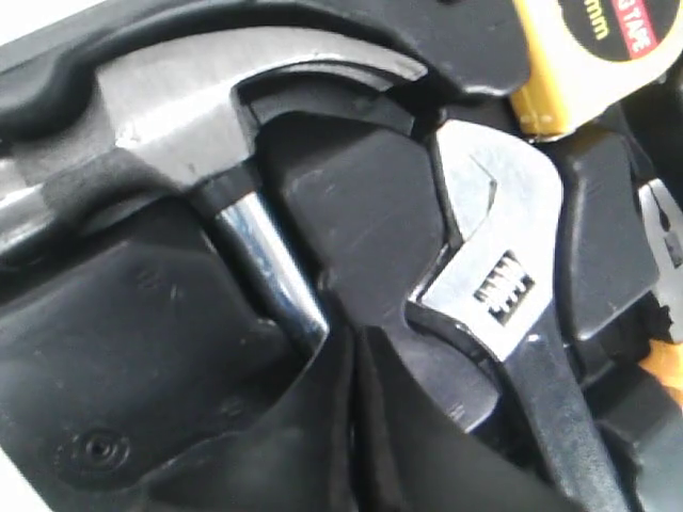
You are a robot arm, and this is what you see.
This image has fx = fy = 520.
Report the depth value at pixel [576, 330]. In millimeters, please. 143 millimeters, roughly.
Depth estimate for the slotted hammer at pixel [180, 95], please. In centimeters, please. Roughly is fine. Maybe 10 centimeters.
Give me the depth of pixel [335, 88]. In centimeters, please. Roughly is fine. It's about 13 centimeters away.
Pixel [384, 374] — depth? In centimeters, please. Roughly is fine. 9 centimeters from the camera.
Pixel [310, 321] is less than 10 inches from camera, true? Yes
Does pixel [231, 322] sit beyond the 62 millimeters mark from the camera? Yes
